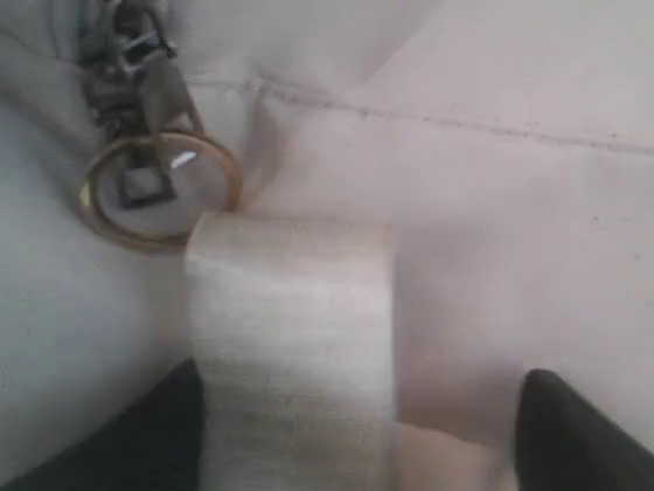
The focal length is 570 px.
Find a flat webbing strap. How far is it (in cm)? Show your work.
Position in the image: (293, 352)
Endpoints: (203, 389), (395, 385)
Span in the image = sqrt((395 - 203)^2 + (389 - 385)^2) = 192 px
Real span: about 3.5 cm
Distance = focal length * real span / span in the image = 570 * 3.5 / 192 = 10.4 cm
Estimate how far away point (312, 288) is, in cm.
10.4
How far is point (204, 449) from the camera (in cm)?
10.7
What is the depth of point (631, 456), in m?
0.086
